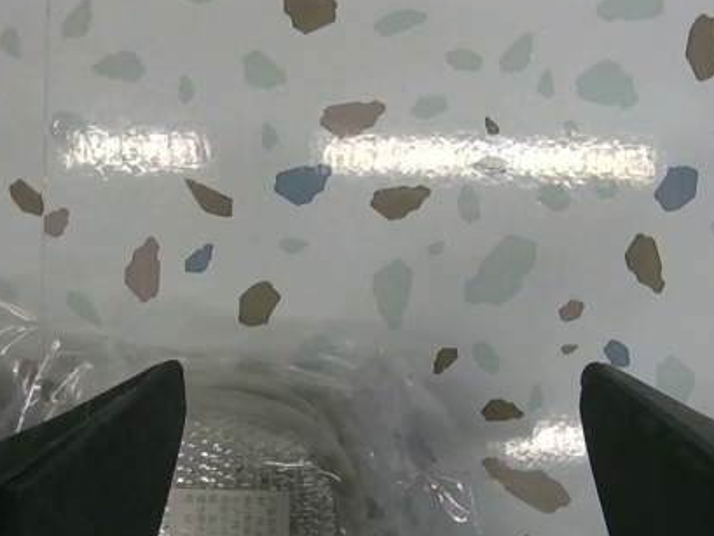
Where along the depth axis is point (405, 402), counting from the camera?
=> 224 millimetres
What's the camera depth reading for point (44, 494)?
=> 89 millimetres
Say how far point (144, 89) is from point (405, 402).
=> 133 millimetres
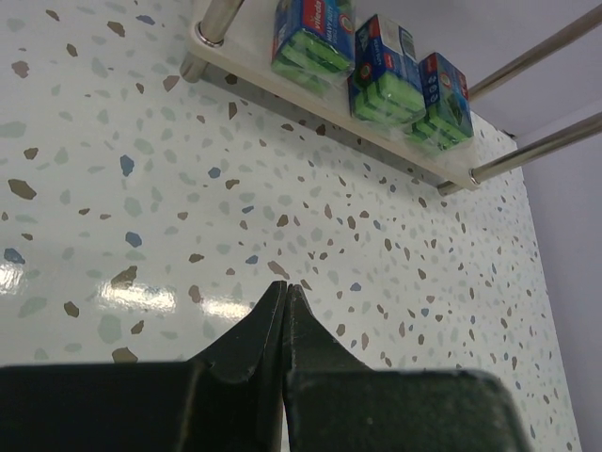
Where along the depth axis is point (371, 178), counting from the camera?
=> 550 millimetres
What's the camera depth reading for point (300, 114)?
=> 504 millimetres
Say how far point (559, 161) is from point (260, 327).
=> 995 millimetres
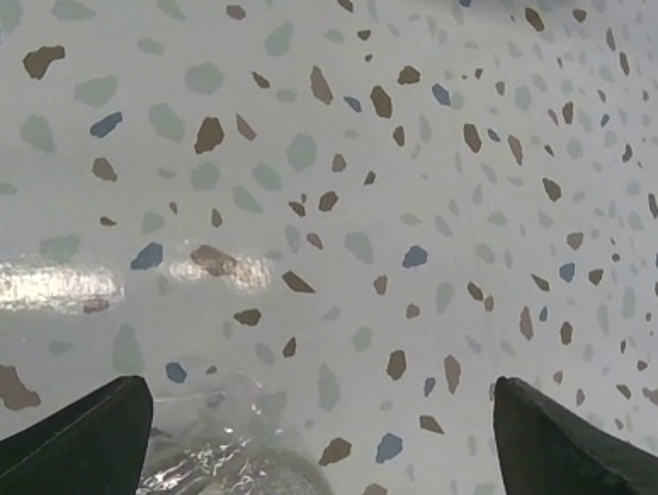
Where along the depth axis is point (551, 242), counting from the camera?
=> 432 millimetres
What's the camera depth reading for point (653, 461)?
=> 92 millimetres
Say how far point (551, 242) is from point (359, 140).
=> 160 millimetres
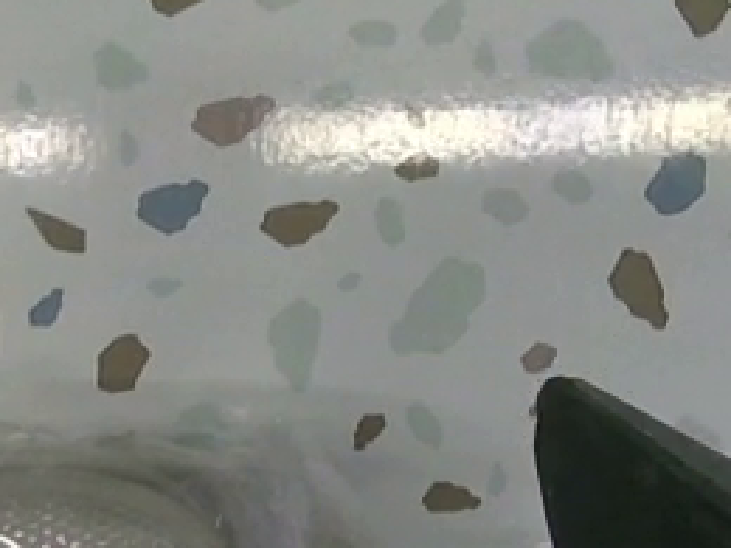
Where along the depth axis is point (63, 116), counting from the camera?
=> 276 millimetres
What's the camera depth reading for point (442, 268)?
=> 271 millimetres
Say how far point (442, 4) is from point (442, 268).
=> 64 millimetres
